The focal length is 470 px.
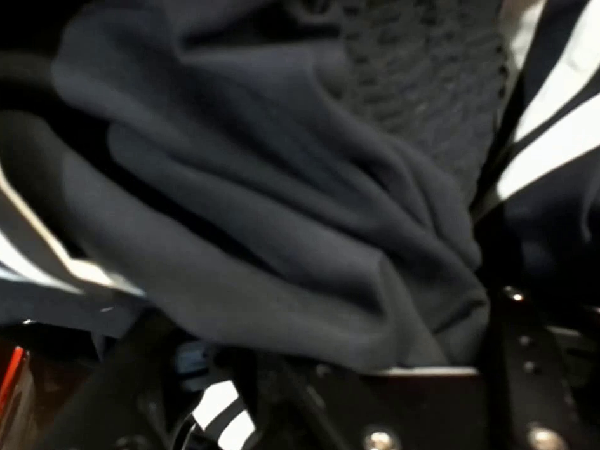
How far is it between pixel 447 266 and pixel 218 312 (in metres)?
0.052

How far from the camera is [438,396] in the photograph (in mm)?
93

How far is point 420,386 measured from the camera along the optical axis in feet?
0.313

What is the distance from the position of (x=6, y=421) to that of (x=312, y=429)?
0.807ft

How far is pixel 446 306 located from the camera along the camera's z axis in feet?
0.364

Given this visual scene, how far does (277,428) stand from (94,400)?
34mm

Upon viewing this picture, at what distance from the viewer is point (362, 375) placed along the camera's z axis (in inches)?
3.73

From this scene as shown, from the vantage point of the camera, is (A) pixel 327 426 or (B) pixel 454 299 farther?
(B) pixel 454 299

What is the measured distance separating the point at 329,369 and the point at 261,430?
1.7 centimetres

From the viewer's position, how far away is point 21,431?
245 mm

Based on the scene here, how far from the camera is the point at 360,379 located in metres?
0.094

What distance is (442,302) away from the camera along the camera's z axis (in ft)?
0.363

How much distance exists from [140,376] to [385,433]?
0.049 meters

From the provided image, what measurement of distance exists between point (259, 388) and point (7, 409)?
0.226 meters

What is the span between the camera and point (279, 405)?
90 millimetres

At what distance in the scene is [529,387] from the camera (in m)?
0.087

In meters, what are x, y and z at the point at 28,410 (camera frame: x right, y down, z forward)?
(-0.152, 0.104, 0.251)

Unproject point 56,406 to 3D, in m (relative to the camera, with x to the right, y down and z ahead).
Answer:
(-0.138, 0.104, 0.256)

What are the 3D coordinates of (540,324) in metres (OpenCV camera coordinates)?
(0.055, 0.023, 0.110)
